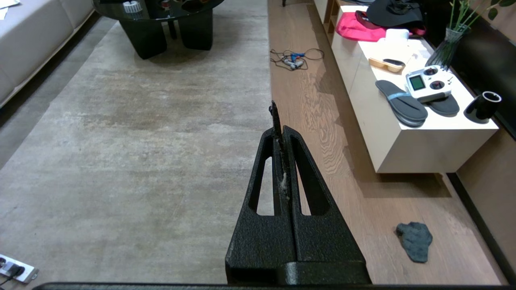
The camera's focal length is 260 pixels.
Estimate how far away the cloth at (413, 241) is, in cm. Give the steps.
Physical size: about 13.5 cm
Opposite edges: (402, 248), (431, 233)
Size in the image = sqrt((431 - 402)^2 + (248 - 233)^2) = 33 px
Distance = focal length * physical size / size in the image = 260 * 13.5 / 33 = 106.4 cm
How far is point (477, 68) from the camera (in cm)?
114.7
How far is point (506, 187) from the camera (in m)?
1.017
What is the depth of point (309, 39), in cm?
221.4
